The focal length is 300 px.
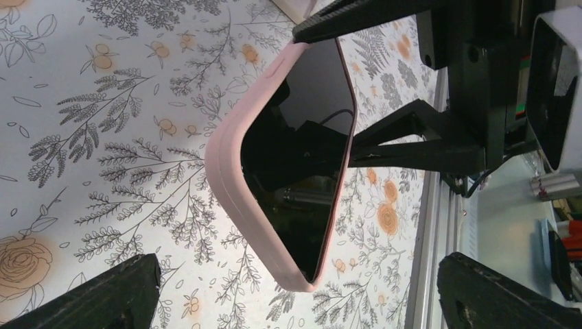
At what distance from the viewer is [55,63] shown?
0.193m

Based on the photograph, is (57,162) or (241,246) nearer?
(57,162)

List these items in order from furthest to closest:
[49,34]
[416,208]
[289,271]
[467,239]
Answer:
[467,239], [416,208], [49,34], [289,271]

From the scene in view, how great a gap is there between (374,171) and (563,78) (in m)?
0.286

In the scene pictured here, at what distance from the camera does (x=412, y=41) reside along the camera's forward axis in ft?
2.001

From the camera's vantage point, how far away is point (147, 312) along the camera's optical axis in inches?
3.38

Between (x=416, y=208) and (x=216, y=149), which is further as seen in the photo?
(x=416, y=208)

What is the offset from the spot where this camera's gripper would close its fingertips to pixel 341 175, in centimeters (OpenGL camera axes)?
(2.5, 2.8, -6.5)

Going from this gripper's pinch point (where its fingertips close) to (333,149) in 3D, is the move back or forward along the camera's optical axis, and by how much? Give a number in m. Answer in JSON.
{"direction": "forward", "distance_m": 0.060}

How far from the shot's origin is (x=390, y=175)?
1.312 ft

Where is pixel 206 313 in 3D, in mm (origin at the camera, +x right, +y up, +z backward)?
(-59, -103, -203)

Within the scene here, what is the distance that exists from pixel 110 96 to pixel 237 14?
16.9 centimetres

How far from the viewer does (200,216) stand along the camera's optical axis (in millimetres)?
221

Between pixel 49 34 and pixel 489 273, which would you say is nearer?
pixel 489 273

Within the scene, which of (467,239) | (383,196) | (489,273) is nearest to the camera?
(489,273)

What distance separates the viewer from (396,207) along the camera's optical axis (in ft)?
1.264

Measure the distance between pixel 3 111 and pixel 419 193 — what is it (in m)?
0.447

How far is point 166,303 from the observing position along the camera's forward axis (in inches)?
7.46

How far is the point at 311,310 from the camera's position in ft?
0.839

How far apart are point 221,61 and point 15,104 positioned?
15.6cm

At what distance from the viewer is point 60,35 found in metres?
0.199

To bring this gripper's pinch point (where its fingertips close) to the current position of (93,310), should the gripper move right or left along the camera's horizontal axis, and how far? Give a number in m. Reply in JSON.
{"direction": "left", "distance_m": 0.045}

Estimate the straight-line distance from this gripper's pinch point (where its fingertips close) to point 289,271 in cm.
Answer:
0.7

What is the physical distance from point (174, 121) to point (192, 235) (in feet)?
0.293

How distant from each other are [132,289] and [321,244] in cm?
7.1

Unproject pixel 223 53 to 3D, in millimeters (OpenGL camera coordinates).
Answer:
(-66, 106, -284)

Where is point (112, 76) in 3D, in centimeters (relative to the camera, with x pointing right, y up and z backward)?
(-13.0, 6.3, -21.3)
